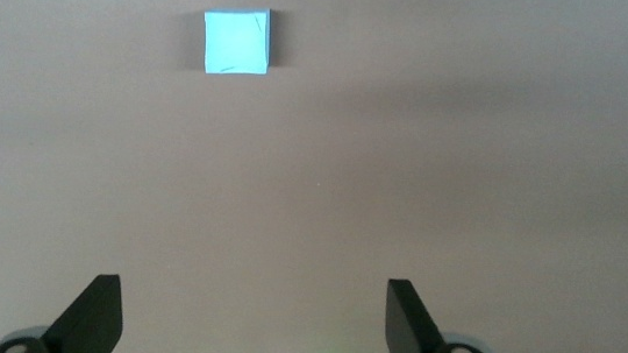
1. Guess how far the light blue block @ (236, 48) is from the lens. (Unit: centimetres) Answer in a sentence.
Measured from the camera, the light blue block @ (236, 48) is 44.1 cm away.
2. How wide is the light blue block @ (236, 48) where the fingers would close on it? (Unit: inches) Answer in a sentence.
From the image, the width of the light blue block @ (236, 48) is estimated at 2.4 in.
